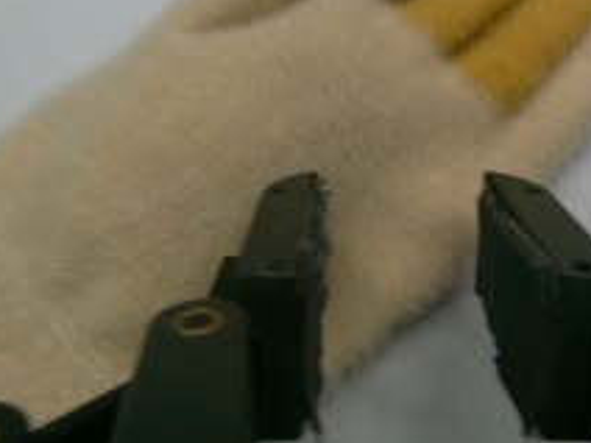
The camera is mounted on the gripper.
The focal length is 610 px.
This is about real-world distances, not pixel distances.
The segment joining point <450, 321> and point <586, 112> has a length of 6.8 centimeters.
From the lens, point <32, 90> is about 16.7 centimeters away.
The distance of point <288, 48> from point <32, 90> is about 7.4 centimeters.
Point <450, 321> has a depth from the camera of 12.2 centimeters.
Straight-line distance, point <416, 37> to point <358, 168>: 4.7 centimeters.
